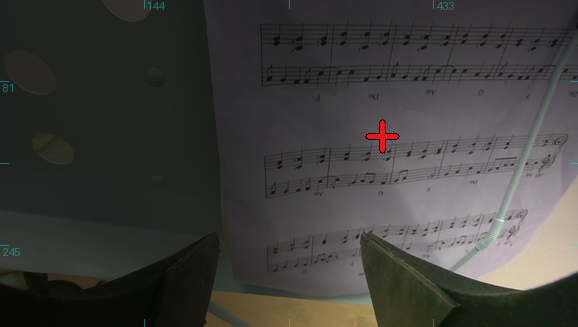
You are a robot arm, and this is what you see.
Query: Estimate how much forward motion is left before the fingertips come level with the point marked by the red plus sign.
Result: Approximately 2.5 cm
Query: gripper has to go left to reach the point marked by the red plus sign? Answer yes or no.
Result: No
